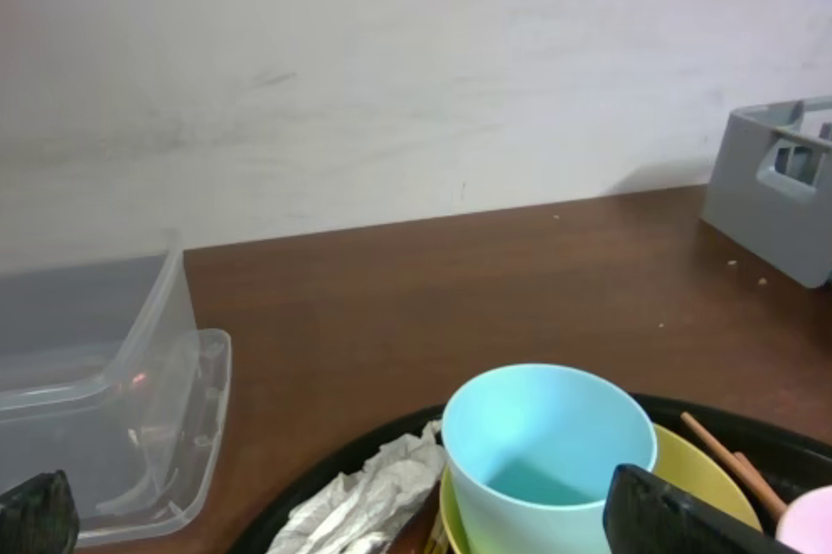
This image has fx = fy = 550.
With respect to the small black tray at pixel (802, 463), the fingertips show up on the left side of the frame.
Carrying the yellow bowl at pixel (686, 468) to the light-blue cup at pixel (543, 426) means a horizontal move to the left in the frame.
